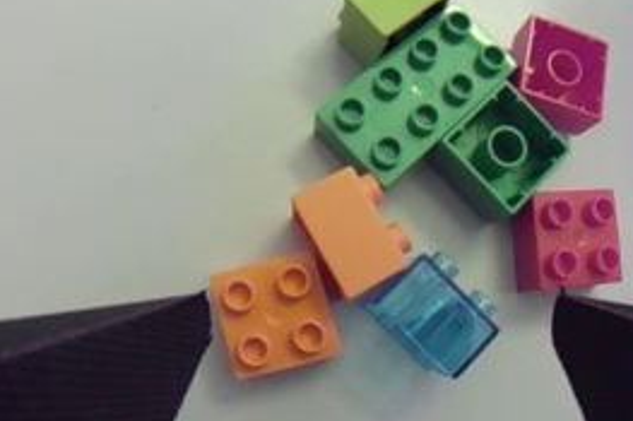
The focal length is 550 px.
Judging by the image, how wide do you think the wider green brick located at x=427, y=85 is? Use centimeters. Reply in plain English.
Looks like 3.1 centimetres.

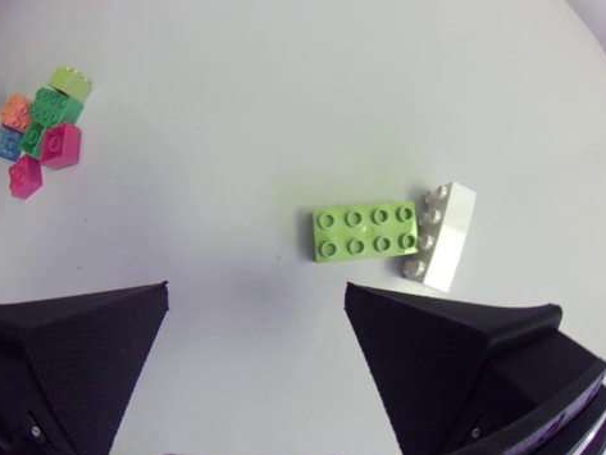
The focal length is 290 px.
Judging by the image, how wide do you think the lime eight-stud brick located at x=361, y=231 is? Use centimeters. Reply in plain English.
Looks like 2.9 centimetres.

